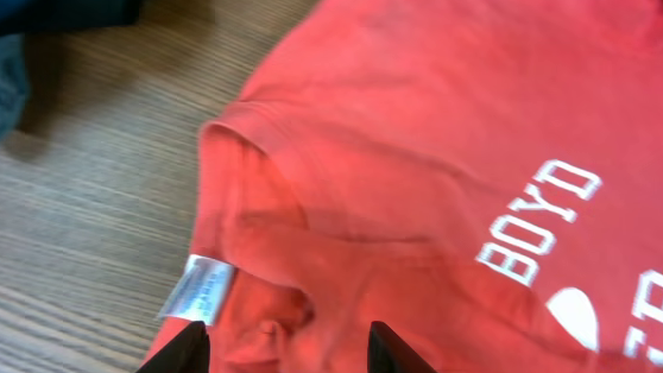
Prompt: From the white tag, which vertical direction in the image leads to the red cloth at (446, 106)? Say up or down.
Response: Up

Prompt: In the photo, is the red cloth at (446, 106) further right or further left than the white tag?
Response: Right

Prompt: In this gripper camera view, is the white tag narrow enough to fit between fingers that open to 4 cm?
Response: Yes

